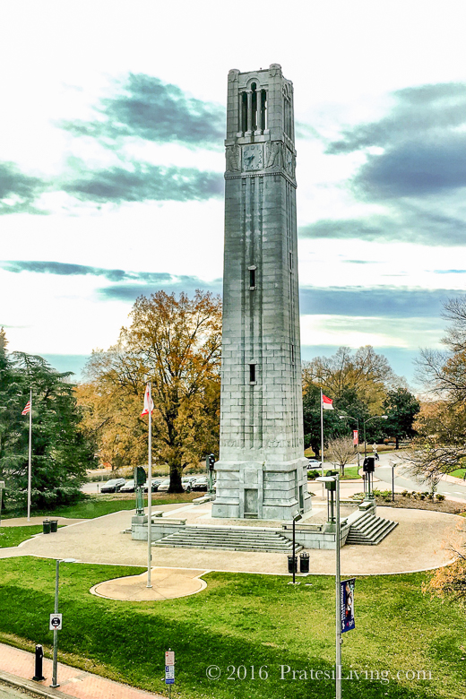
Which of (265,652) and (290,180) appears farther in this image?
(290,180)

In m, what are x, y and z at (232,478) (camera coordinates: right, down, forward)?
(-0.03, 7.71, 38.88)

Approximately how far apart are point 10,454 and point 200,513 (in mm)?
15830

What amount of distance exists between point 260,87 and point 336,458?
39671 millimetres

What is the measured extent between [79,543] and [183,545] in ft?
20.2

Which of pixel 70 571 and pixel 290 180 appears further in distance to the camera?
pixel 290 180

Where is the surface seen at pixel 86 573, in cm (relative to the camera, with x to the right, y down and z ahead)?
(-664, 1014, 2959)

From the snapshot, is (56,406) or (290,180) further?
(56,406)

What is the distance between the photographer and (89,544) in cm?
3644

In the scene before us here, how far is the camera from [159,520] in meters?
37.9

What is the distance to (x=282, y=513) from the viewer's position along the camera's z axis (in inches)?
1487

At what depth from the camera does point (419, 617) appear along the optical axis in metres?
23.5

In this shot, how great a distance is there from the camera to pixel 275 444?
1519 inches

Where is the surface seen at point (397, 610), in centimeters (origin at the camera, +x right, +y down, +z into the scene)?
(605, 962, 2403)

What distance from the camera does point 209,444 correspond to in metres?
53.8

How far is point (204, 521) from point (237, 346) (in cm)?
1057

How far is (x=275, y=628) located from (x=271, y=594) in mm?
3792

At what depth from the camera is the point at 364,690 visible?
59.4ft

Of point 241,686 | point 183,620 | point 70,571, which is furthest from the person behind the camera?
point 70,571

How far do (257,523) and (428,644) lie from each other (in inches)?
664

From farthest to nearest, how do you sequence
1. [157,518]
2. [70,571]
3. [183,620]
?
[157,518]
[70,571]
[183,620]

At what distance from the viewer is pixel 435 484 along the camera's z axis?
2091 centimetres

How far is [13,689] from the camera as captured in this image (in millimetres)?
19750
